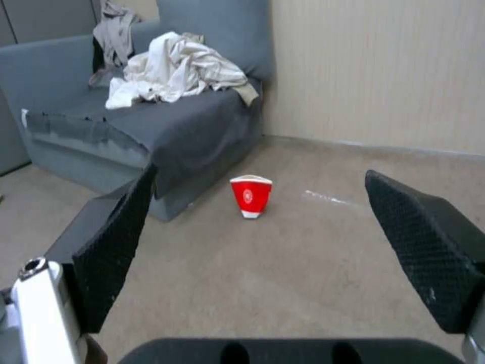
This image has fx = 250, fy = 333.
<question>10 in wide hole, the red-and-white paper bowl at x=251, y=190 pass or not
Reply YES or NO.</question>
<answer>YES</answer>
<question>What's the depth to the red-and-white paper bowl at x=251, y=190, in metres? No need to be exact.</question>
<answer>Somewhere near 0.85 m.</answer>
